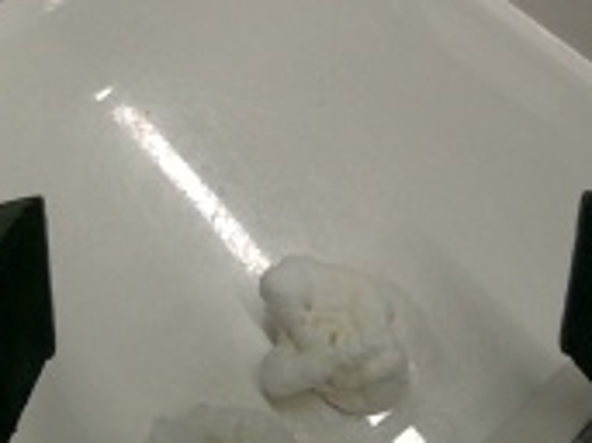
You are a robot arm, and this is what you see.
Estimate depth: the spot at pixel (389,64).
15.1 centimeters

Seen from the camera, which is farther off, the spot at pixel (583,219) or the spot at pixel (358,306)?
the spot at pixel (358,306)

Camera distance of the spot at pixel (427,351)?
12.5 centimeters

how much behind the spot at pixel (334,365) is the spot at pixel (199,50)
3.8 centimeters

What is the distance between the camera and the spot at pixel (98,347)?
12.8 centimeters

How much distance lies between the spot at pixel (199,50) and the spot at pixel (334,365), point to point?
7.4 centimeters

